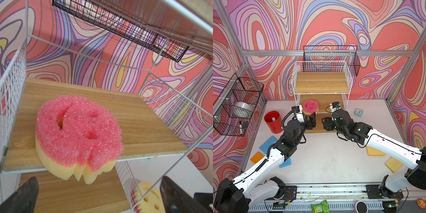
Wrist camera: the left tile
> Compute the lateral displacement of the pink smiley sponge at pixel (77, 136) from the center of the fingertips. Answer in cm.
Left 2.1cm
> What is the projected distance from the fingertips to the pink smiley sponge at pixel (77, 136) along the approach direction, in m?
Around 0.046m
